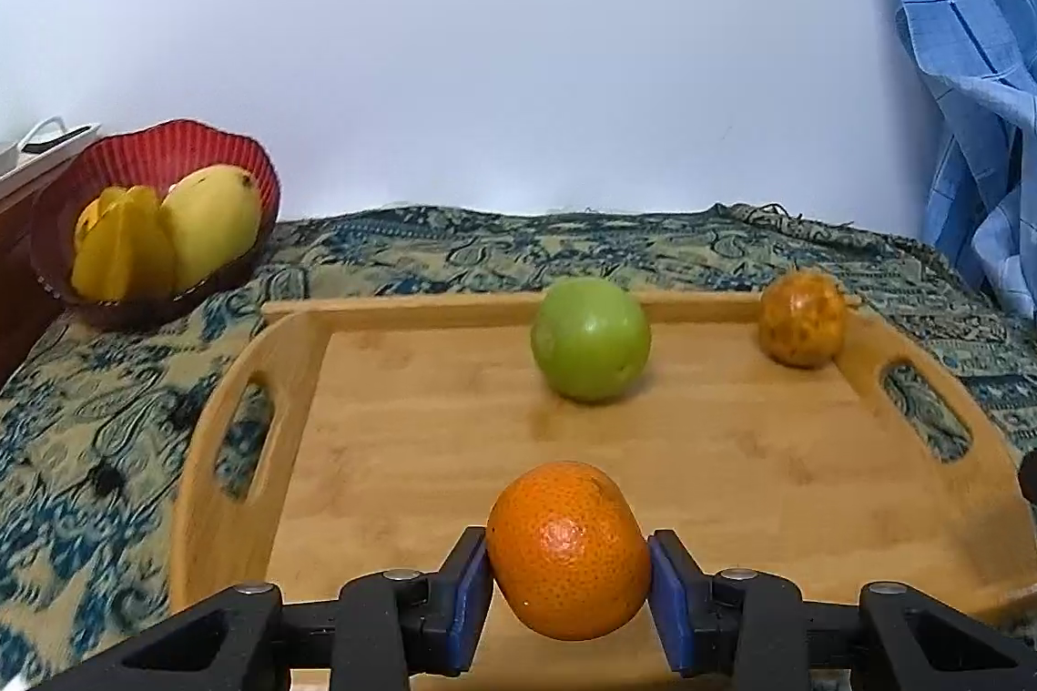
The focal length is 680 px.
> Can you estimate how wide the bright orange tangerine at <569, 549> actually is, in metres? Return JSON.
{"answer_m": 0.032}
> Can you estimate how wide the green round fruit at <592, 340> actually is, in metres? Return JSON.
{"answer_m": 0.059}
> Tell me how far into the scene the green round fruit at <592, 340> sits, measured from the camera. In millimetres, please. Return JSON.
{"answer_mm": 319}
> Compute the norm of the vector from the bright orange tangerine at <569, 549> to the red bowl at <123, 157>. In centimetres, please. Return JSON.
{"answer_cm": 60.1}
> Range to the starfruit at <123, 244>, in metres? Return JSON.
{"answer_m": 0.375}
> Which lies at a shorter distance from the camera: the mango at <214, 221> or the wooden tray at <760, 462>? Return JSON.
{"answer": "wooden tray"}
